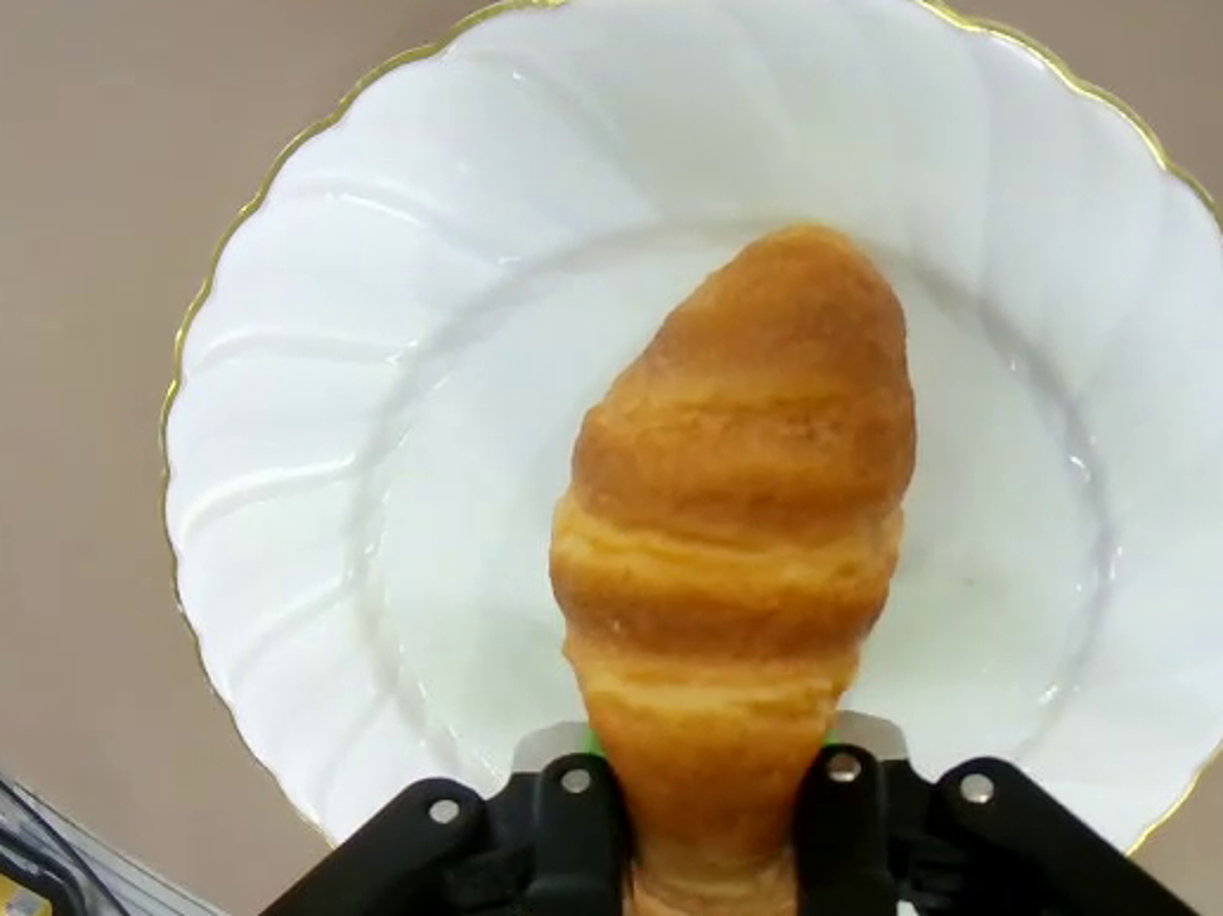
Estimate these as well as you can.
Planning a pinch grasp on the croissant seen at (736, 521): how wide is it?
4.5 centimetres
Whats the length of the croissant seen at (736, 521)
8.8 centimetres
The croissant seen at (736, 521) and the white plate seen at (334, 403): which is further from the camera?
The white plate
